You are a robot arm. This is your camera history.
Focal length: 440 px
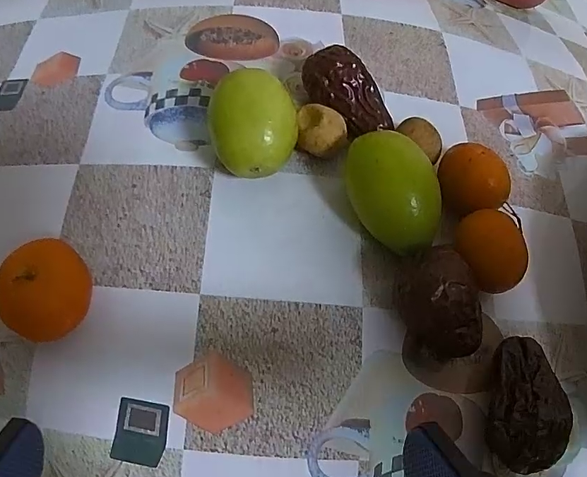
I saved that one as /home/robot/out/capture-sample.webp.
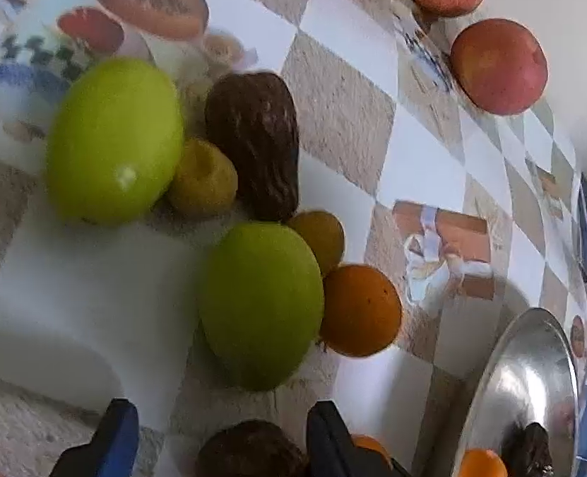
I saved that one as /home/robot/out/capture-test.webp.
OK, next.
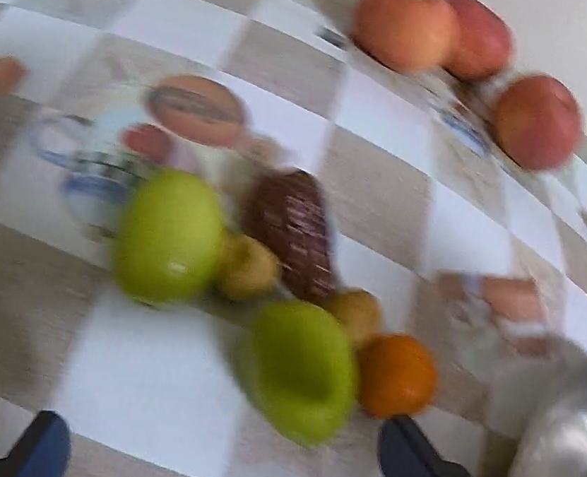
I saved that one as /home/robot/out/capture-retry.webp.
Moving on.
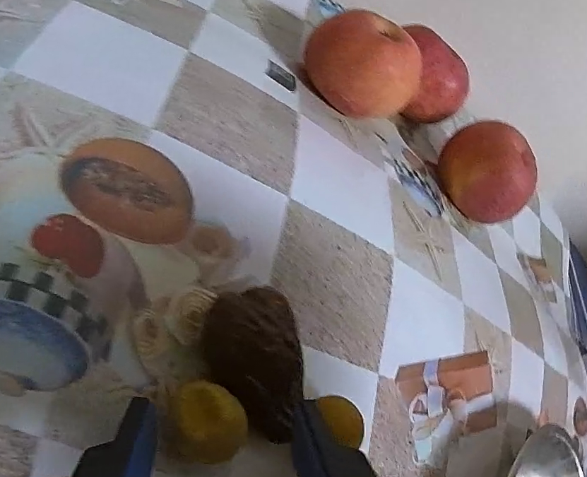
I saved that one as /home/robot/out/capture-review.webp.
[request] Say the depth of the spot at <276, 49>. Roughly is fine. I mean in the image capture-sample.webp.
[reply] 233 millimeters.
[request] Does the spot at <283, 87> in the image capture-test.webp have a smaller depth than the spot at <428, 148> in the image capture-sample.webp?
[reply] Yes.
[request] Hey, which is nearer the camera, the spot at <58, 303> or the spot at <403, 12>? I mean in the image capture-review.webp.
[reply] The spot at <58, 303>.
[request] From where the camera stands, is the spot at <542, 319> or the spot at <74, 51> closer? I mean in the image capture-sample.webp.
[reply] The spot at <542, 319>.
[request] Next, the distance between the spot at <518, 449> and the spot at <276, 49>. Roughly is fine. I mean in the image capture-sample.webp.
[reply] 229 millimeters.
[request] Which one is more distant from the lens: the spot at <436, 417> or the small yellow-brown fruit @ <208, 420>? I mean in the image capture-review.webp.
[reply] The spot at <436, 417>.
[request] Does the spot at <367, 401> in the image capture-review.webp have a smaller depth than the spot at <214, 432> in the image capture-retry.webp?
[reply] No.
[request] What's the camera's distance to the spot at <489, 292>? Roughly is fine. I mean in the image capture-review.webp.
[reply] 284 millimeters.
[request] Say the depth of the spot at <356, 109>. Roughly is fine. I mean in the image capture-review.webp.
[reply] 252 millimeters.
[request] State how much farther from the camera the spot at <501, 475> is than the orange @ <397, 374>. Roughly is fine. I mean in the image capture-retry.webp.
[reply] 35 millimeters.
